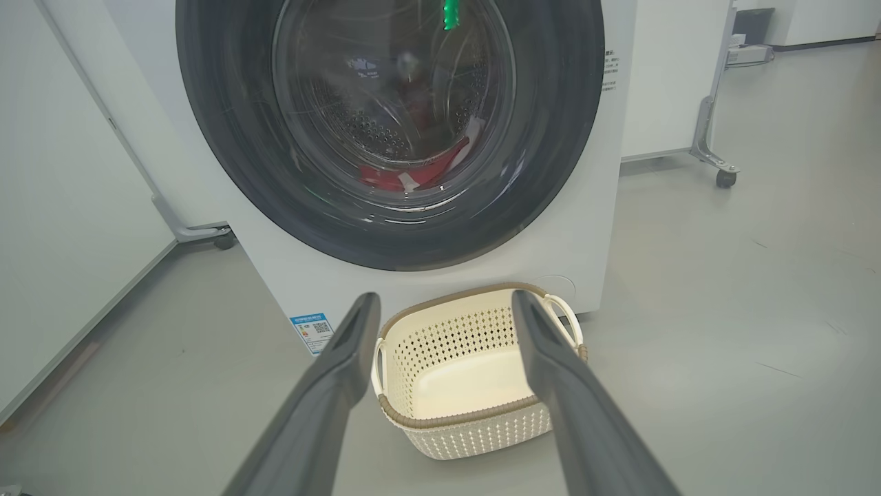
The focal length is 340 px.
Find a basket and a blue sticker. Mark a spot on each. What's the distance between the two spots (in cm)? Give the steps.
Basket: at (427, 357), depth: about 58.3 cm
Blue sticker: at (313, 328), depth: about 62.0 cm
Gap in the image plane: about 21.6 cm
Depth gap = 62.0 - 58.3 = 3.7 cm
Total distance = sqrt(gap in the image plane^2 + depth gap^2) = sqrt(21.6^2 + 3.7^2) = 21.9 cm
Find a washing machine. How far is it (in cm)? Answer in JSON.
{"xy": [399, 126], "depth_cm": 48.1}
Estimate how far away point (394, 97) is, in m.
0.456
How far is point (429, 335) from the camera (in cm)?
57.2
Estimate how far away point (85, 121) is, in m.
0.820
